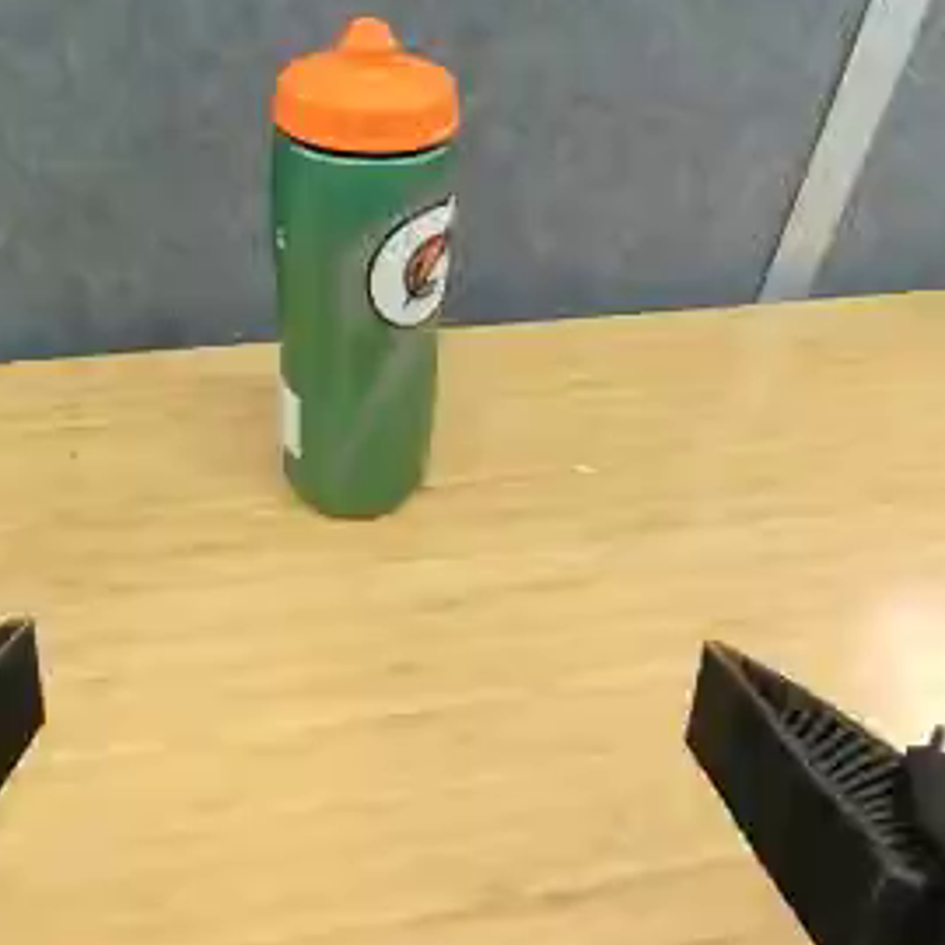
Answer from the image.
width of the green bottle at (358, 113) in scene	0.07 m.
the green bottle at (358, 113) distance to camera	0.29 m.
the green bottle at (358, 113) size along longest axis	0.22 m.
